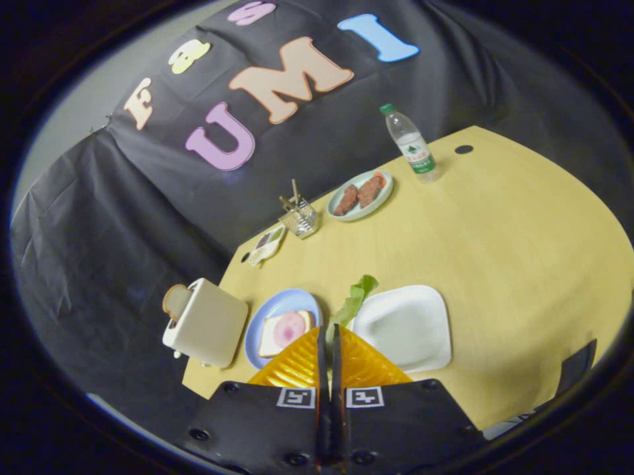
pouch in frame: false
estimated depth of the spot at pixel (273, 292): 21.8 in
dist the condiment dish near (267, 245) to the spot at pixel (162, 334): 27.4 in
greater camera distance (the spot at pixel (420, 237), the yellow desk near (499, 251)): the spot at pixel (420, 237)
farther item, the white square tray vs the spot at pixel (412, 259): the spot at pixel (412, 259)
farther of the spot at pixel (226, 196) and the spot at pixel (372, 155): the spot at pixel (226, 196)
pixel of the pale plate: (360, 195)
